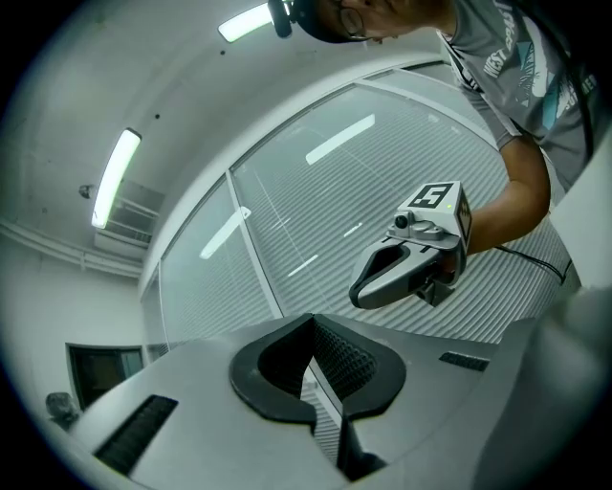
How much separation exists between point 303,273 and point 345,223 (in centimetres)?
25.0

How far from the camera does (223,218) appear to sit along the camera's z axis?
838 mm

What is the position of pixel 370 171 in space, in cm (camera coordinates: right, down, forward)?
(27.1, -31.1, 55.6)

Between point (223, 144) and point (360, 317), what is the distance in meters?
1.822

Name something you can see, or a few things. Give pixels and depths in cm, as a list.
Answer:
- blinds [316,201]: 61.7 cm

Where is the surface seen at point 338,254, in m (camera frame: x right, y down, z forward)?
(0.111, 0.037, 0.518)

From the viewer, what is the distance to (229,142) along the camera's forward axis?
118.5 cm

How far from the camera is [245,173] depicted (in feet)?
2.947

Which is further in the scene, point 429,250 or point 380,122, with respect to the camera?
point 380,122

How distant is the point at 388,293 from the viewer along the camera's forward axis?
133mm

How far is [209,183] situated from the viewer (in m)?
1.047

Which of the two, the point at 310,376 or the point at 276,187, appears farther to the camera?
the point at 276,187

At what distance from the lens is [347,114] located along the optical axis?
71.0 cm

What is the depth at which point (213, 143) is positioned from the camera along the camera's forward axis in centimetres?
122.2

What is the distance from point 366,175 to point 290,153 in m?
0.490

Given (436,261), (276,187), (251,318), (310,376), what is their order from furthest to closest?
(276,187), (251,318), (310,376), (436,261)

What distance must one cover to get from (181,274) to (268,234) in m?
0.906

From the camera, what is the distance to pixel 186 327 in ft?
2.502
